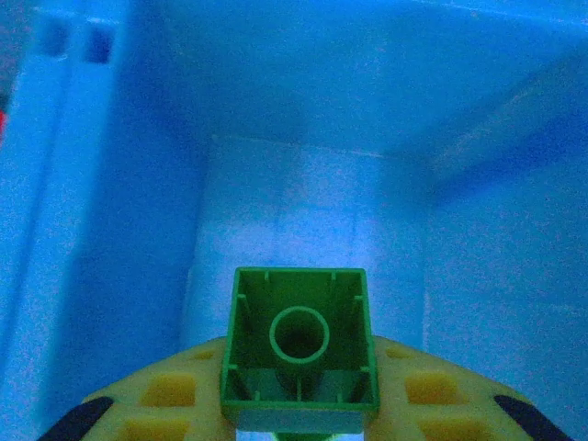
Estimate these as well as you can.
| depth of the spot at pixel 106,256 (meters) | 0.098 |
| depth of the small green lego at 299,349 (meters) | 0.102 |
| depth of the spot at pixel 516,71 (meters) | 0.116 |
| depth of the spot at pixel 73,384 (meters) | 0.088 |
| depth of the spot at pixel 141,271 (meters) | 0.123 |
